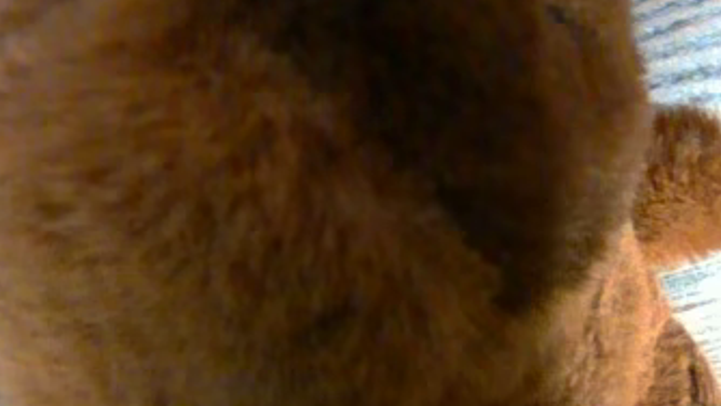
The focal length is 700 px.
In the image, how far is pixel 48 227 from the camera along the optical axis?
6.0 cm

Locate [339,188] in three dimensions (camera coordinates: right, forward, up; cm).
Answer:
(-0.2, 6.2, 0.1)

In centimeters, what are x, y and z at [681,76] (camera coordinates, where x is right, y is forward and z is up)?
(4.8, 10.2, 1.9)

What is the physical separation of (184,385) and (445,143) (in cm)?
3.1

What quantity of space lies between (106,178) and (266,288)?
1.6cm

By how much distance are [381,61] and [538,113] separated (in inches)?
0.59

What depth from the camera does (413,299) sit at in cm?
6.2

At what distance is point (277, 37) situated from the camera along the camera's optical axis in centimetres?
6.3

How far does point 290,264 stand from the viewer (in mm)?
60

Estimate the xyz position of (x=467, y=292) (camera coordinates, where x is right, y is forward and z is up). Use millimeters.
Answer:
(10, 63, -8)

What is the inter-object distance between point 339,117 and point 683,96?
6.6 cm

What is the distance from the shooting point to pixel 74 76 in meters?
0.061

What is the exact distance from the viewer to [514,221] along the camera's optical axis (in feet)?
0.209

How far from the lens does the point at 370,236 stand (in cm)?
6.2

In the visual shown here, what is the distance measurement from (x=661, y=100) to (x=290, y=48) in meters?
0.066

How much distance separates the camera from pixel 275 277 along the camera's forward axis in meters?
0.060

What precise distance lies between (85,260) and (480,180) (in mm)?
35

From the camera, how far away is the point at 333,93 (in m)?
0.063
